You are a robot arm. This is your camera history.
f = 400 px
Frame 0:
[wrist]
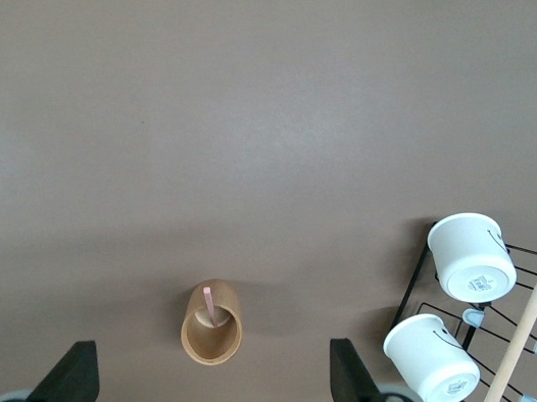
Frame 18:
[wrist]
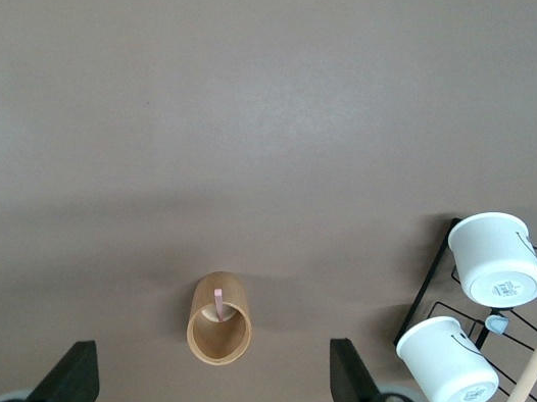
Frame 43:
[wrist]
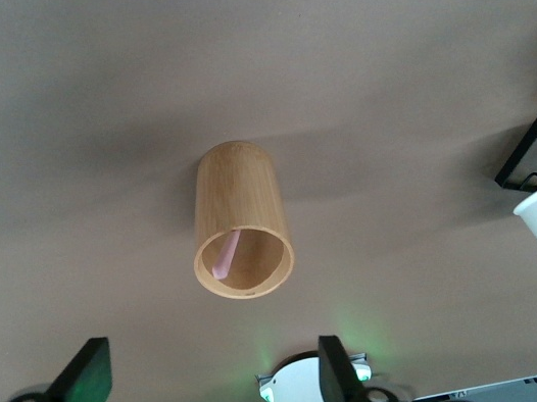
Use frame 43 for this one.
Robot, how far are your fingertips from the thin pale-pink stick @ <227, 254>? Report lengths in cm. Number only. 18.1
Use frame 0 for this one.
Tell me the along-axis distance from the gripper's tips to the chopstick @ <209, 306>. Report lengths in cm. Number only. 33.5
